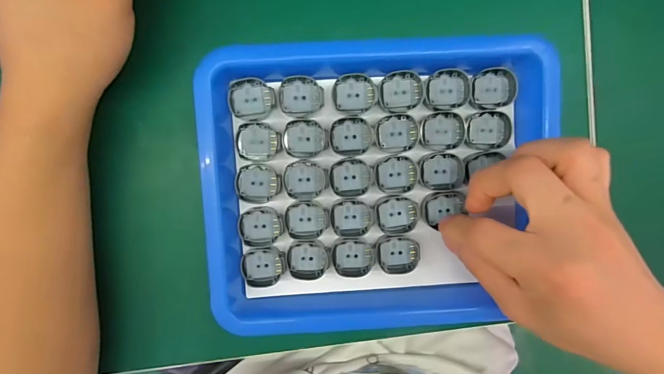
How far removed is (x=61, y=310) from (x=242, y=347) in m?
0.115

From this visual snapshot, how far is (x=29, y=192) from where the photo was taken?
0.625ft

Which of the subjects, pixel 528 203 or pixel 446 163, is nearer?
pixel 528 203

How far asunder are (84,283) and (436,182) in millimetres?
230

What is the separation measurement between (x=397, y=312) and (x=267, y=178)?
12.7 cm

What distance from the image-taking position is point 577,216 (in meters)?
0.174

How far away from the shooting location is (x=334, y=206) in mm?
240

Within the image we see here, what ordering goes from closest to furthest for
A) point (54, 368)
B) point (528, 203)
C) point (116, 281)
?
1. point (528, 203)
2. point (54, 368)
3. point (116, 281)

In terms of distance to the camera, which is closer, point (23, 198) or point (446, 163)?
point (23, 198)

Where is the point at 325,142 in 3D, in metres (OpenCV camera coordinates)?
(-0.004, -0.028, 0.236)

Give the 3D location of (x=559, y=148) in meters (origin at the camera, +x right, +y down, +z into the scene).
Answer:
(0.113, -0.019, 0.183)

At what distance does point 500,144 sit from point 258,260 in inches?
6.84

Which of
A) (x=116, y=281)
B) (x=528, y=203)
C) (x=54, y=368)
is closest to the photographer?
(x=528, y=203)

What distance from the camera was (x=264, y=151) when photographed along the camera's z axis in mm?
235

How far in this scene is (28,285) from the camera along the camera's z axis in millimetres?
199

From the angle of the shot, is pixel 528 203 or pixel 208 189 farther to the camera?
pixel 208 189

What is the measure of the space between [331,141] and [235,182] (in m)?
0.067

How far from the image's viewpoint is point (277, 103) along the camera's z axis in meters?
0.232

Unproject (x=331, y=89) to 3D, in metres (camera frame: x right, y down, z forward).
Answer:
(0.000, -0.061, 0.232)

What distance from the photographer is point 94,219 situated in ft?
0.758

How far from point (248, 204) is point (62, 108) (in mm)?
111

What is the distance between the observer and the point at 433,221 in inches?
9.52

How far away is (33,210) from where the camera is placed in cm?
19.4
